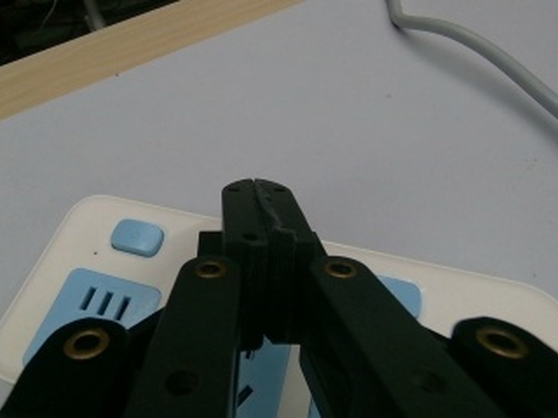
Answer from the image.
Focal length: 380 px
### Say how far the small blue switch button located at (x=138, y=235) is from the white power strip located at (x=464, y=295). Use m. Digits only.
0.105

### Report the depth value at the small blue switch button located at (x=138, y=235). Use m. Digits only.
0.133

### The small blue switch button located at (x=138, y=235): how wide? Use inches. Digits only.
0.5

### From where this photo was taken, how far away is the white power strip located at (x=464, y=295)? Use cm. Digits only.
11.3

